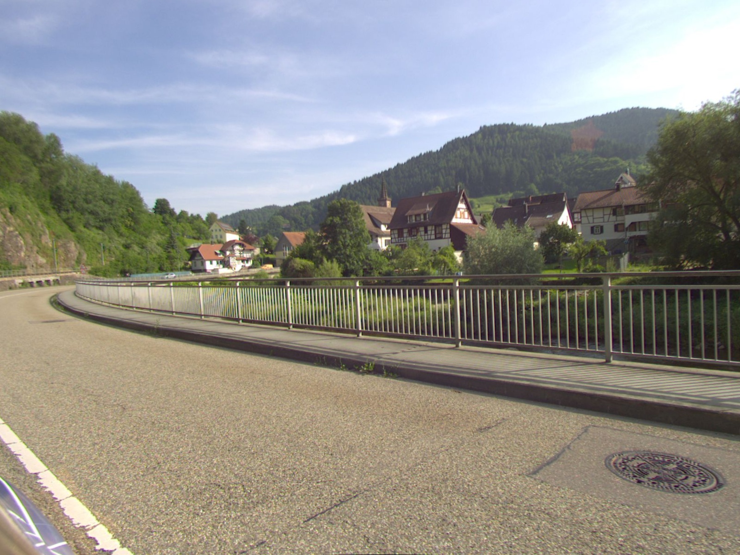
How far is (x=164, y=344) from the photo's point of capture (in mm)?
10920

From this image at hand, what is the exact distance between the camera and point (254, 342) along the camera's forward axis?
9.44 m

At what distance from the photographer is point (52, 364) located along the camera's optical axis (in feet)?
28.5

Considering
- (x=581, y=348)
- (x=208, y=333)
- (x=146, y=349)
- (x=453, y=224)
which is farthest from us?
(x=453, y=224)

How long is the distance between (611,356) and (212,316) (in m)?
11.0

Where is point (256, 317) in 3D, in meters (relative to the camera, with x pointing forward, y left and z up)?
(12.17, 2.96, -1.01)

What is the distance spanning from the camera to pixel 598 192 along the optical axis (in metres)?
74.6

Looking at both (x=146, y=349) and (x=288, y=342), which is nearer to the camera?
(x=288, y=342)

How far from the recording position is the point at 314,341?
9.31m

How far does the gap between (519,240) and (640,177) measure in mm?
10770

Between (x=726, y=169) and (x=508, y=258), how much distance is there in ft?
50.6

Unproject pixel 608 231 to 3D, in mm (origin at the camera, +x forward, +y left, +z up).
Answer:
(70538, -37141, 6988)

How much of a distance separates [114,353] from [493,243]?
3091cm

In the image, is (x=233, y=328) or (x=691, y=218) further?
(x=691, y=218)

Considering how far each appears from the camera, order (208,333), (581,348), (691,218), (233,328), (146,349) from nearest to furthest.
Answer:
(581,348), (146,349), (208,333), (233,328), (691,218)

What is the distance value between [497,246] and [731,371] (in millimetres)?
32195

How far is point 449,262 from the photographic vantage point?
2276 inches

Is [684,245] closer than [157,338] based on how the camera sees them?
No

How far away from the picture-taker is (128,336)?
13.1 metres

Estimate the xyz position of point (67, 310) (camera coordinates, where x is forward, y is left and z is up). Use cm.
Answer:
(2457, 1573, -167)

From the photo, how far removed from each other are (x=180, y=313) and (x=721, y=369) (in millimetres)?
14754

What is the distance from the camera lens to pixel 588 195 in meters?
74.5

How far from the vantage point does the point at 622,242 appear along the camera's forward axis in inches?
2697
